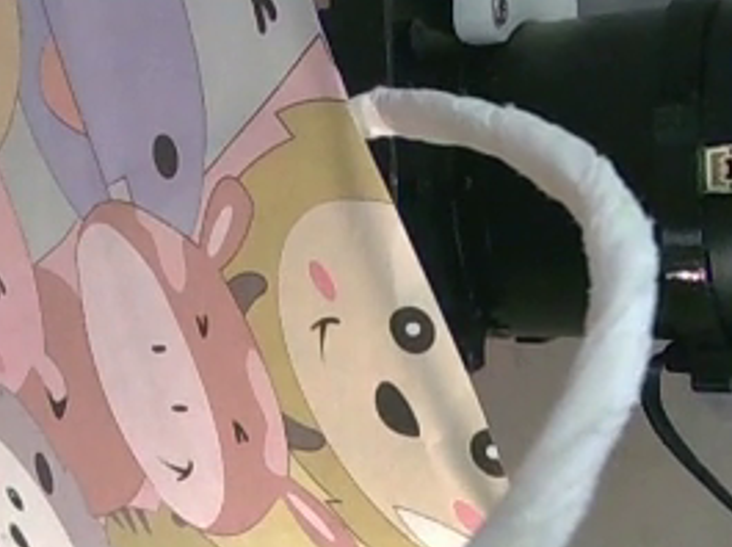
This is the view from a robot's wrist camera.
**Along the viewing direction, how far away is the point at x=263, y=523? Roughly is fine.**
15 centimeters

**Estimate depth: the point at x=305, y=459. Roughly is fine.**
14 centimeters

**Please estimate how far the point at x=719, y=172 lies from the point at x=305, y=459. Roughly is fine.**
7 centimeters

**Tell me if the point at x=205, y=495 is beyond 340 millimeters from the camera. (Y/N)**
N

